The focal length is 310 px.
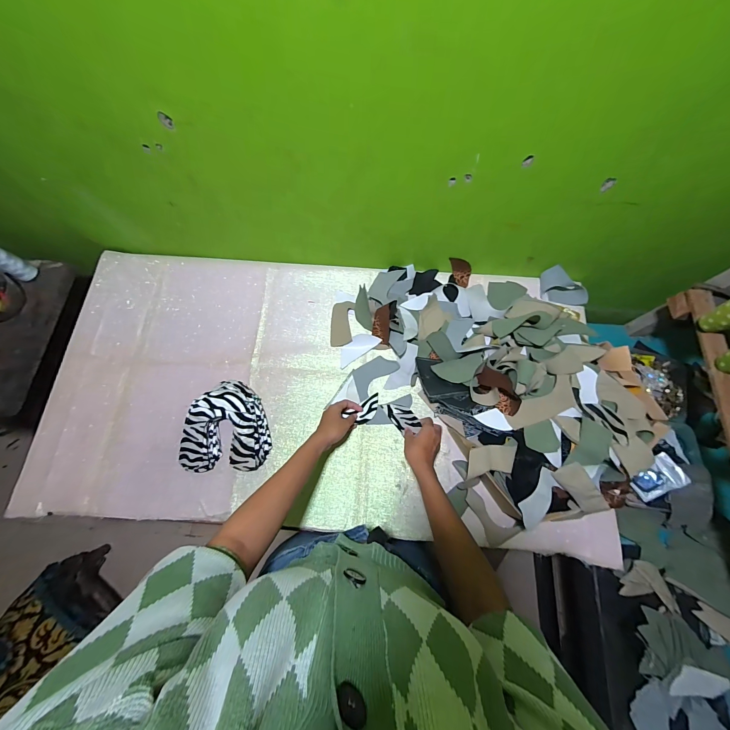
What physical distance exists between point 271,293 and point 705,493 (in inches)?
43.07

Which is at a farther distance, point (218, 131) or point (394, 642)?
point (218, 131)

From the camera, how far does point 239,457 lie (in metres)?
0.615

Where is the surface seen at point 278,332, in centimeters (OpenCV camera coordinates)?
(-20.5, -7.7, 73.5)

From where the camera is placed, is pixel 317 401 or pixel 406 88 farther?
pixel 317 401

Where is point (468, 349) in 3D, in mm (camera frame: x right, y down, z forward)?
(215, -31, 642)

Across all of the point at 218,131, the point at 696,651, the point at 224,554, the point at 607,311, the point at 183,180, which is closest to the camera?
the point at 224,554

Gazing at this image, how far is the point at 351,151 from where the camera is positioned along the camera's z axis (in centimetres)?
50.7

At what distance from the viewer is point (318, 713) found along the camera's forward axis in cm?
18.4

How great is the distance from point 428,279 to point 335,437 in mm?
453

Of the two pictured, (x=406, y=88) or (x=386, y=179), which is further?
(x=386, y=179)

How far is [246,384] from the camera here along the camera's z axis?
0.695 meters

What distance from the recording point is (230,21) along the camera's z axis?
0.368m

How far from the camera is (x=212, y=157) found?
545 millimetres

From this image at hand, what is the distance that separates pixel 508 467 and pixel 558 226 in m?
0.485

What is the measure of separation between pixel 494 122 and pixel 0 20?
2.315 ft

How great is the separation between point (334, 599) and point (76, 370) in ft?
2.627

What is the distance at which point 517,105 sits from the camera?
420 millimetres

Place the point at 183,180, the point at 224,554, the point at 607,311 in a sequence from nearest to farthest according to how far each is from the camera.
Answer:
the point at 224,554, the point at 183,180, the point at 607,311

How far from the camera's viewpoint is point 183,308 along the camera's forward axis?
75.9 centimetres

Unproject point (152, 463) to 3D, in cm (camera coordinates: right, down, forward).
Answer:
(-44.8, 20.8, 65.3)

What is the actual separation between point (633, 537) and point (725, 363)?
0.437 meters

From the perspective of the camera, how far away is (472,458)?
55.0cm
